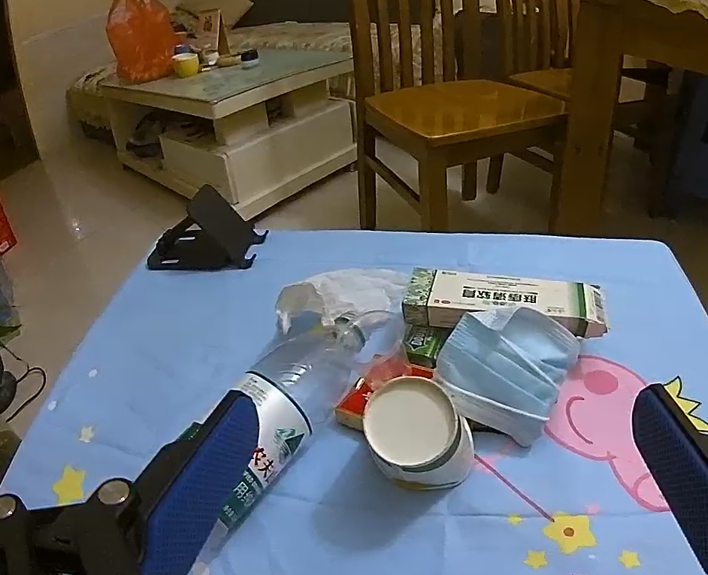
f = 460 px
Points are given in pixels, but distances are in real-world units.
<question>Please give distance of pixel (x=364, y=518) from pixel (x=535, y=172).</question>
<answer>61.5 inches</answer>
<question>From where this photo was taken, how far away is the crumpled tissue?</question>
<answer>15.1 inches</answer>
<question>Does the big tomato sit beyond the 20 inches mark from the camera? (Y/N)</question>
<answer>no big tomato in view</answer>
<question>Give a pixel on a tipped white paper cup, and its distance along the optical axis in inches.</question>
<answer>(x=419, y=439), 9.3 inches</answer>
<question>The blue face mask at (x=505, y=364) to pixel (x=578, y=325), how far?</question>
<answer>3.4 inches</answer>
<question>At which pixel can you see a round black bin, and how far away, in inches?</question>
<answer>no round black bin in view</answer>
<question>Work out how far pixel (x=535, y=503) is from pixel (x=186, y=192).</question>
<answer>62.6 inches</answer>
